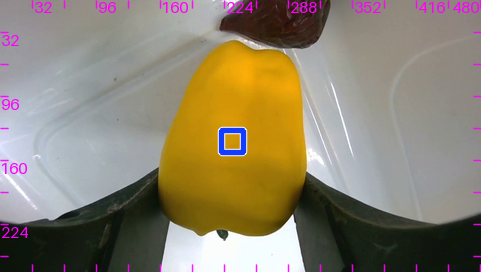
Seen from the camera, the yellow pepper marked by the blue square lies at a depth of 0.10 m.
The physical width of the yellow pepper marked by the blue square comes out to 0.06 m.
